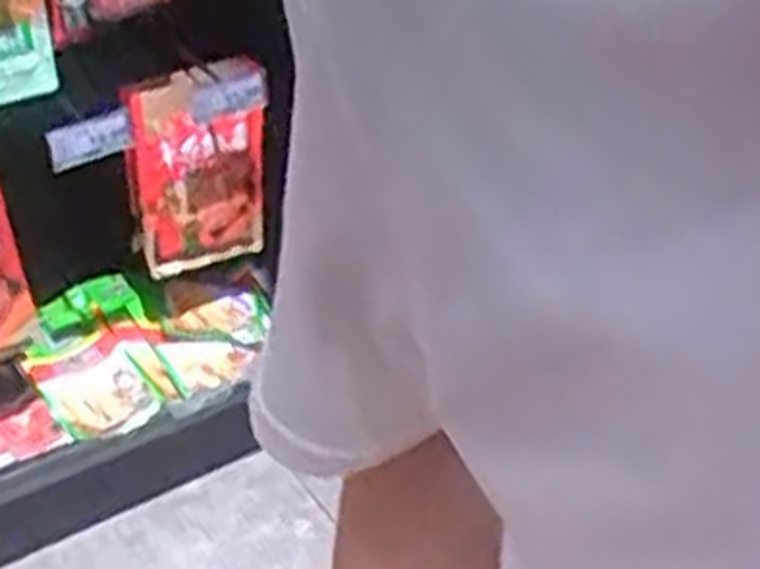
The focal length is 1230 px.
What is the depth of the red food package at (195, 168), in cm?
146.5
